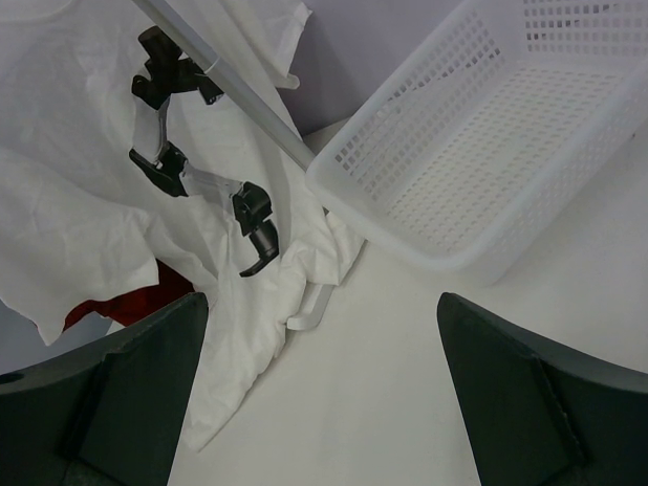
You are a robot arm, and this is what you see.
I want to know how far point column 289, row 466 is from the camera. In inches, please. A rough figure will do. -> 16 inches
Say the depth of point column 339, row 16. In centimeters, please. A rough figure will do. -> 58 centimeters
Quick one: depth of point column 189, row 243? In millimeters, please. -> 526 millimeters
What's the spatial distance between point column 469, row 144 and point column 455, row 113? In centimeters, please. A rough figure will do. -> 5 centimeters
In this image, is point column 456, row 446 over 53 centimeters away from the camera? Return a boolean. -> False
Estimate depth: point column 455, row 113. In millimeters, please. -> 521 millimeters
